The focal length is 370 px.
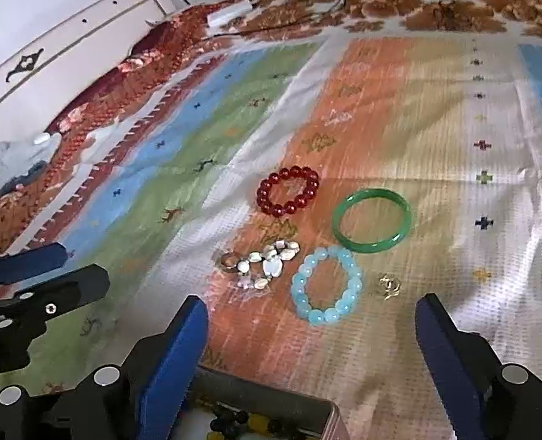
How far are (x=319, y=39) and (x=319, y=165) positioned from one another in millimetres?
424

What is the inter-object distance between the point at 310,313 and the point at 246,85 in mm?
475

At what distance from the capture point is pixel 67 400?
73mm

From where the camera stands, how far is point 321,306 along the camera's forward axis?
0.922ft

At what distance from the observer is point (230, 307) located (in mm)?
307

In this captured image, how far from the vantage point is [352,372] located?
0.234m

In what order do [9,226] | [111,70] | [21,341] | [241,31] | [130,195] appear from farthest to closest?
[111,70] → [241,31] → [9,226] → [130,195] → [21,341]

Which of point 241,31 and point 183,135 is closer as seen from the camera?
point 183,135

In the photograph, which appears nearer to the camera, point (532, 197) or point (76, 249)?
point (532, 197)

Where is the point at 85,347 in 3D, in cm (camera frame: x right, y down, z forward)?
(-18.5, 12.3, 31.2)

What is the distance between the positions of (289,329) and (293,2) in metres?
0.923

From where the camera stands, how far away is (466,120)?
0.380m

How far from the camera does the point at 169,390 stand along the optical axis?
0.086m

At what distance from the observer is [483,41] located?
52.0 cm

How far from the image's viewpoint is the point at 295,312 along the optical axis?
11.19 inches

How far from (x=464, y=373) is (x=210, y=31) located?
3.543ft

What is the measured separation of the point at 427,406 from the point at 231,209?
0.277 m

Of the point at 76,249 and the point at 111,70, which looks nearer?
the point at 76,249

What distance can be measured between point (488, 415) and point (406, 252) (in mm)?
239

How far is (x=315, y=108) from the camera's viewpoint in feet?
1.645

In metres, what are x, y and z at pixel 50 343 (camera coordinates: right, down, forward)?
(-0.241, 0.131, 0.327)

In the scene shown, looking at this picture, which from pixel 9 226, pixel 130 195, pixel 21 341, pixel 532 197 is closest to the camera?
pixel 21 341

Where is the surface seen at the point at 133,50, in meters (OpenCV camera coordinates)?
(-0.459, -0.538, 1.039)
